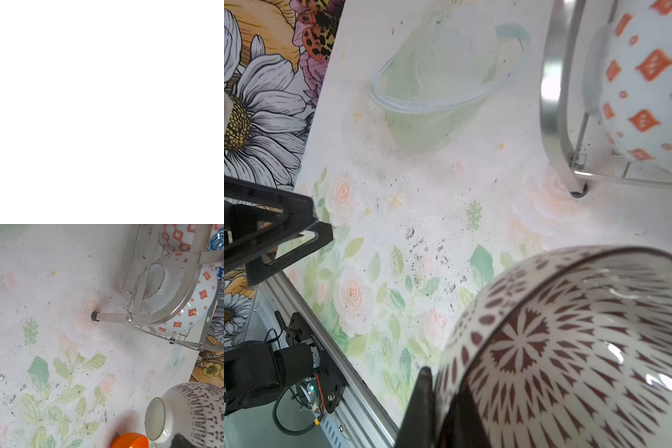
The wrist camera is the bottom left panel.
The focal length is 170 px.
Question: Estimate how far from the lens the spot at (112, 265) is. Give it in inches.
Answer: 12.6 inches

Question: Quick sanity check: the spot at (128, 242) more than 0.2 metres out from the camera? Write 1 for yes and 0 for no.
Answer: 1

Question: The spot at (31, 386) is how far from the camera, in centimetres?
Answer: 24.2 centimetres

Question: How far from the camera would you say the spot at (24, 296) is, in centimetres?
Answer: 21.6 centimetres

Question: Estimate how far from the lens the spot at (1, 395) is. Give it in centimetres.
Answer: 21.3 centimetres

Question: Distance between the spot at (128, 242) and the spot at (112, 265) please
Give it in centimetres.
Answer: 5.9 centimetres

